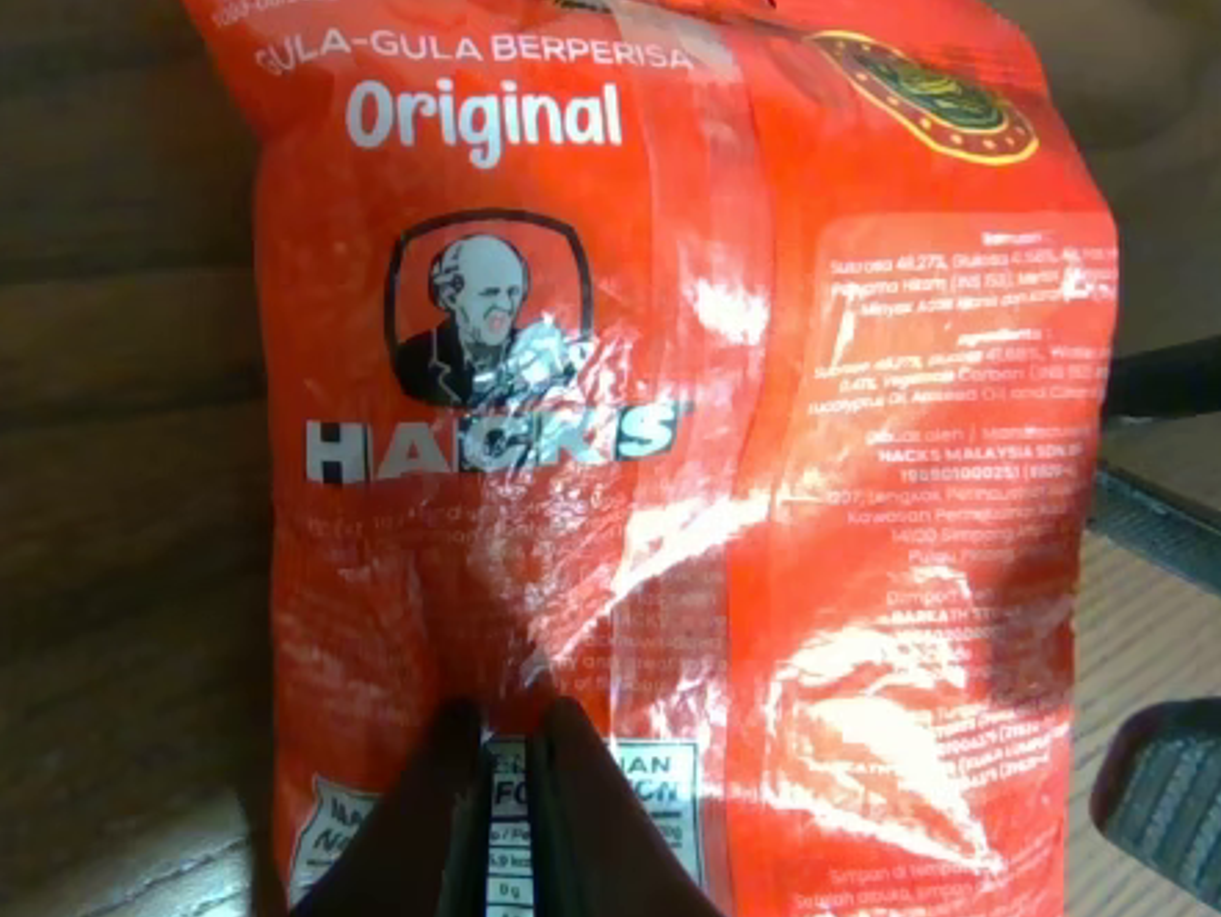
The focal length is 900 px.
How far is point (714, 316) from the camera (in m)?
0.08
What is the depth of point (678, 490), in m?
0.09
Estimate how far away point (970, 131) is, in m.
0.09
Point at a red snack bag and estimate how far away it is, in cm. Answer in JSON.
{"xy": [689, 233], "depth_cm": 8.3}
